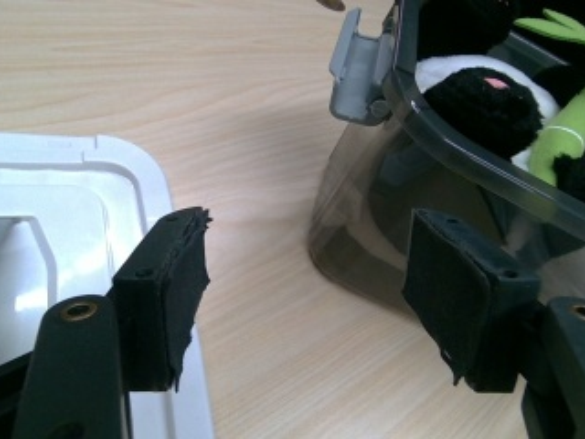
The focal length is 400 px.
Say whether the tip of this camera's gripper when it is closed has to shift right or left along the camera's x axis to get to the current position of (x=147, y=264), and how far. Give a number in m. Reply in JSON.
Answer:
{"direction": "left", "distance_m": 0.032}

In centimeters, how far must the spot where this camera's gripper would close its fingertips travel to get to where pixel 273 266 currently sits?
13.0

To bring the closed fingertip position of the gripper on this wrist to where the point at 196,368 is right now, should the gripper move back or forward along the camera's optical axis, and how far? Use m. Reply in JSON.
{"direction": "forward", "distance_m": 0.067}

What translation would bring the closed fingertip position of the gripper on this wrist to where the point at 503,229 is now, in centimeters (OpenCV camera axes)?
(8.6, -0.3, 6.0)

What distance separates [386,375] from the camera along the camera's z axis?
229 millimetres

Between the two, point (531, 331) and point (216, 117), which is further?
point (216, 117)

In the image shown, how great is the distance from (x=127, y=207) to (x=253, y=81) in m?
0.178

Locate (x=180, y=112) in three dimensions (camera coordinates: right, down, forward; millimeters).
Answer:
(-82, -78, 285)

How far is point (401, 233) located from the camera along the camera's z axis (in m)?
0.199

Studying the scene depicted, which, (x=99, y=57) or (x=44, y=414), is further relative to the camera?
(x=99, y=57)

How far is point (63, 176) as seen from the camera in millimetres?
213

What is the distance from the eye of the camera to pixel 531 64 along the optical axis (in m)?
0.246

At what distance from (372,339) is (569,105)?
6.34 inches

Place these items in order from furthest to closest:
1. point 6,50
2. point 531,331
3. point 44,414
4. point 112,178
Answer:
point 6,50 > point 112,178 > point 531,331 > point 44,414

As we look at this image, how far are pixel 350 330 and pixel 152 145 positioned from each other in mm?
171

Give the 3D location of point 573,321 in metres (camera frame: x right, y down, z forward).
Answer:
(0.044, 0.016, 0.064)

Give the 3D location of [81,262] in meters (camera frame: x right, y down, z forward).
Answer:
(-0.106, 0.022, 0.194)

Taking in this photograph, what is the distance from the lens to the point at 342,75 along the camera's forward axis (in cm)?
20.2

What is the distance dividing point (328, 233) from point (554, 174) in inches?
4.51

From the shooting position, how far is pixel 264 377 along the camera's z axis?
20.0cm

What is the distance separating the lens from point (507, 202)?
6.46 inches

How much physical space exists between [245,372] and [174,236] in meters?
0.135

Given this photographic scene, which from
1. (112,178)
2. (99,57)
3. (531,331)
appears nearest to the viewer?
(531,331)

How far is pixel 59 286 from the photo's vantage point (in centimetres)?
18.4

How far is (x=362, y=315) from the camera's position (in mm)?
247

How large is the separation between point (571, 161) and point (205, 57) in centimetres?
27.5

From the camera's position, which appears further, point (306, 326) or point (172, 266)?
point (306, 326)
